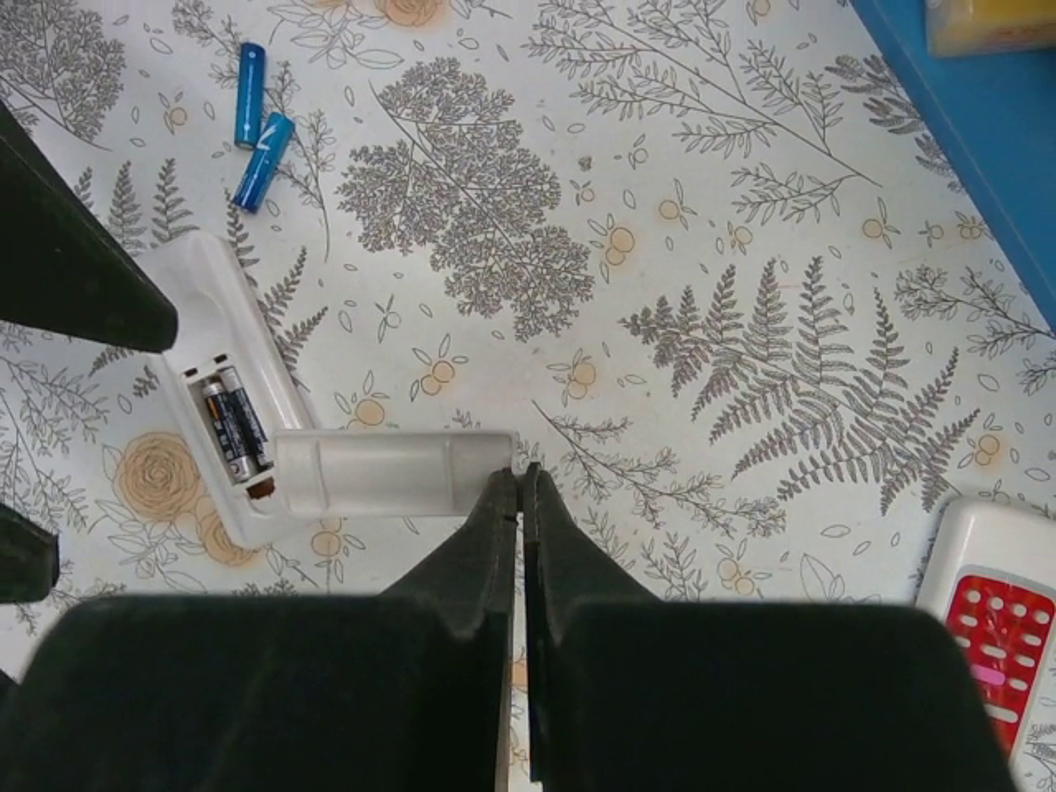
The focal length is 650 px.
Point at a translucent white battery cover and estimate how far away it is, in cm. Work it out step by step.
Location: (388, 472)
Edge pixels: (276, 473), (492, 473)
Size in the image = 492 − 276 = 216 px
Actual size ≈ 5.0 cm
Depth = focal length × actual size / size in the image = 650 × 5.0 / 216 = 15.0 cm
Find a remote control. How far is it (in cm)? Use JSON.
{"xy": [213, 314], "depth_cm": 26.3}
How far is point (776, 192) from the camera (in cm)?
27.8
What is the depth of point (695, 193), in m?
0.279
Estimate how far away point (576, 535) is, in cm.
10.3
